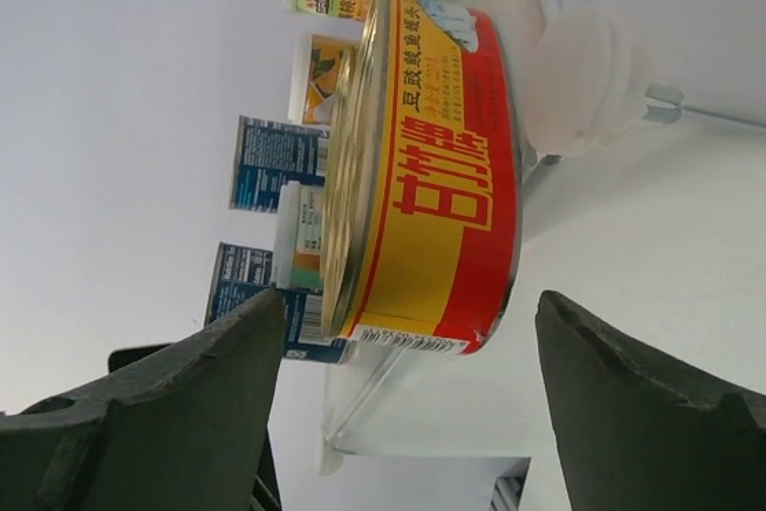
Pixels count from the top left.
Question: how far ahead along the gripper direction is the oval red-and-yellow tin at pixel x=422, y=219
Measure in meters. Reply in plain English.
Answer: In the pointing direction, the distance still to close between the jaws and the oval red-and-yellow tin at pixel x=422, y=219 is 0.005 m.

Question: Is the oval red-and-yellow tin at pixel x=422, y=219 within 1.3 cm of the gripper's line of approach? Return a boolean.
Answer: False

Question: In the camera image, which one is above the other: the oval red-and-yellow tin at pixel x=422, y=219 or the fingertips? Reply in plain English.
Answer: The oval red-and-yellow tin at pixel x=422, y=219 appears above the fingertips in the camera image.

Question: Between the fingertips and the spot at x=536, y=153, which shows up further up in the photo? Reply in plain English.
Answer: In the photo, the spot at x=536, y=153 appears further up.

